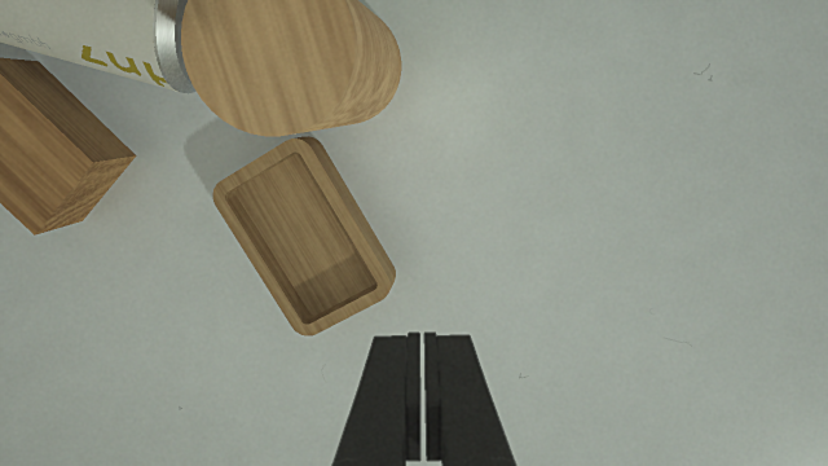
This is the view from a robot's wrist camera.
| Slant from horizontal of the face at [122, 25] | 17 deg |
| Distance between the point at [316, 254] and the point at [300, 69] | 0.109m |
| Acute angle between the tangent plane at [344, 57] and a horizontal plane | 0 deg |
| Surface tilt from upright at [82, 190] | 0 deg |
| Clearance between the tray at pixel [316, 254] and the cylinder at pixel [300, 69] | 0.008m |
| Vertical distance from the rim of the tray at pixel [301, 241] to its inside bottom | 0.011m |
